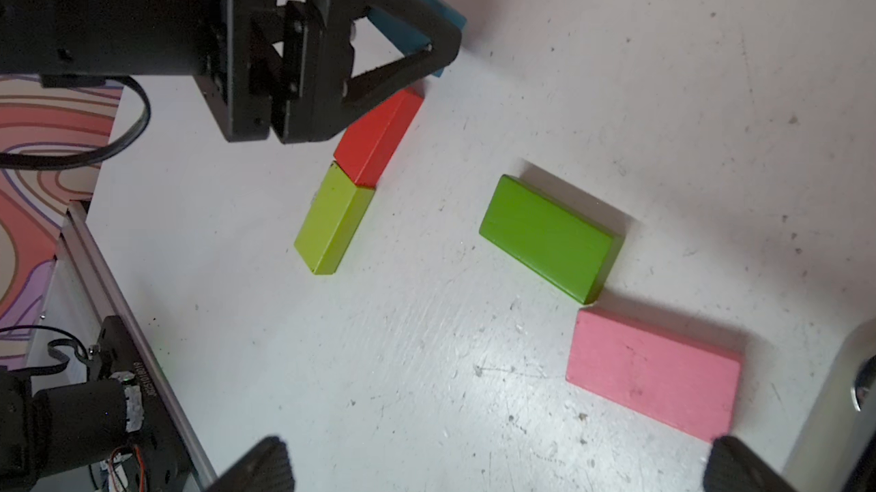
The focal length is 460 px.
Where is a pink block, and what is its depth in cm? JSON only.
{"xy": [668, 376], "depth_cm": 16.7}
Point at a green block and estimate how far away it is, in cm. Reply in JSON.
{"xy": [541, 234], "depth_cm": 20.0}
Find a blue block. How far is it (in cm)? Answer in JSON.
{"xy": [409, 41], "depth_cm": 21.4}
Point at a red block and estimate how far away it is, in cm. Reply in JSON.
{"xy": [372, 137], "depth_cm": 26.3}
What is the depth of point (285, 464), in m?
0.094
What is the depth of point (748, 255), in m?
0.170
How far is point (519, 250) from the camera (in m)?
0.204
